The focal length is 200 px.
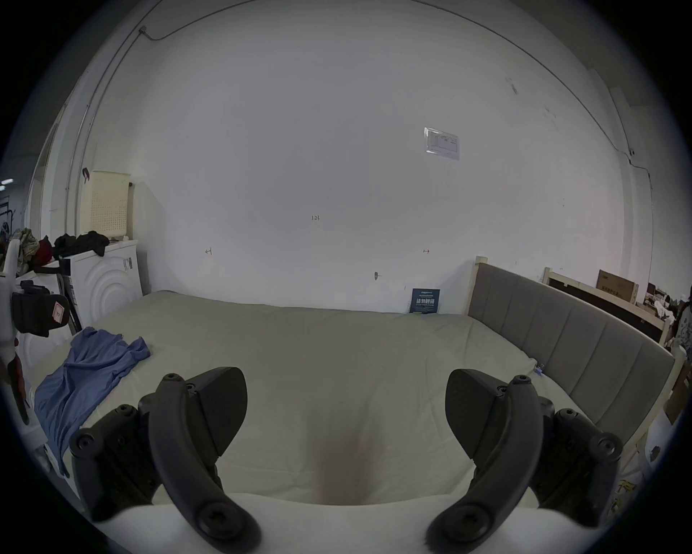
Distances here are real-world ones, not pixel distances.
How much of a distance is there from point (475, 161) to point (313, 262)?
1.141 metres

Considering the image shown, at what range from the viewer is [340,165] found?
37.37 inches

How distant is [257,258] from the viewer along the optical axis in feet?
3.431

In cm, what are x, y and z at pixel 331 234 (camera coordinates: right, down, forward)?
(-7.6, -22.1, 103.2)

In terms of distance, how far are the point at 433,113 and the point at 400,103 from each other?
0.672ft

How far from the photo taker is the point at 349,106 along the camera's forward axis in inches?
33.88

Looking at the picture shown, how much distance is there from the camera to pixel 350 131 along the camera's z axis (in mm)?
902

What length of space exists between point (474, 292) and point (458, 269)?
16.7 centimetres

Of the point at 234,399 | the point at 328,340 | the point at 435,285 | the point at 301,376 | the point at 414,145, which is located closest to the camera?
the point at 234,399

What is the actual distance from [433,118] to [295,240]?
106.8cm

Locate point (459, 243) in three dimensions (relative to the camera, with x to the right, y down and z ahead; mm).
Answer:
(654, -197, 1060)

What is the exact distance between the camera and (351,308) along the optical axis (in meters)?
1.128

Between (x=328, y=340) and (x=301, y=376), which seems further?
(x=328, y=340)

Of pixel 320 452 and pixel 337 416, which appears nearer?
pixel 320 452

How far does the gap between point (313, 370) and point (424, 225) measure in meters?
0.894

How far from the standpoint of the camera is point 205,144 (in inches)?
34.17

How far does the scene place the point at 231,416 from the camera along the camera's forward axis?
70 mm

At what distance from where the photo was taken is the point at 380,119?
0.886 metres

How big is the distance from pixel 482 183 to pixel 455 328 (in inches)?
34.27

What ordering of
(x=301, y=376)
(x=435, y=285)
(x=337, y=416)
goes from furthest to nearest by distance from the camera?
(x=435, y=285) > (x=301, y=376) > (x=337, y=416)

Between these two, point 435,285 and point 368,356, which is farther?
point 435,285

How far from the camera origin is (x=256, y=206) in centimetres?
98.1

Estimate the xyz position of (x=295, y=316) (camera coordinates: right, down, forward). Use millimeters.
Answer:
(-240, 185, 930)
